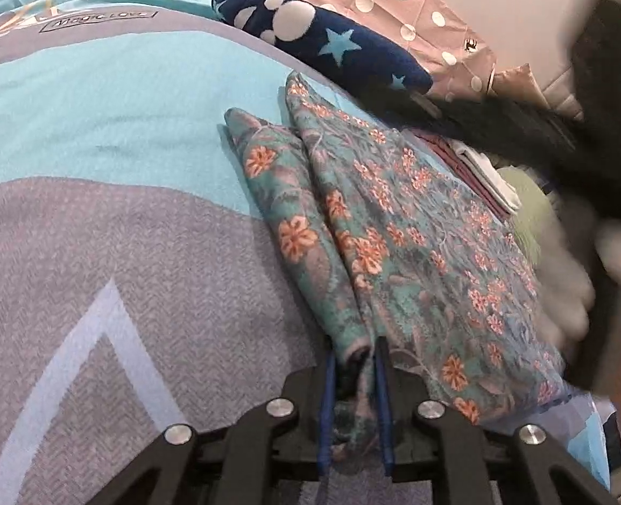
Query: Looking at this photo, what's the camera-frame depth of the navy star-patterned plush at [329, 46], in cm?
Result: 38 centimeters
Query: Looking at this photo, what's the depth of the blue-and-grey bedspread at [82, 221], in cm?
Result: 10 centimeters
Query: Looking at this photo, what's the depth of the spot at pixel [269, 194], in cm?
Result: 15 centimeters
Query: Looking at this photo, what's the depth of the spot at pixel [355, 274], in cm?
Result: 14 centimeters
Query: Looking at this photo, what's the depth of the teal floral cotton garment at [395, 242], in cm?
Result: 19 centimeters
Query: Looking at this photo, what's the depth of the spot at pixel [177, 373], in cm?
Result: 9 centimeters
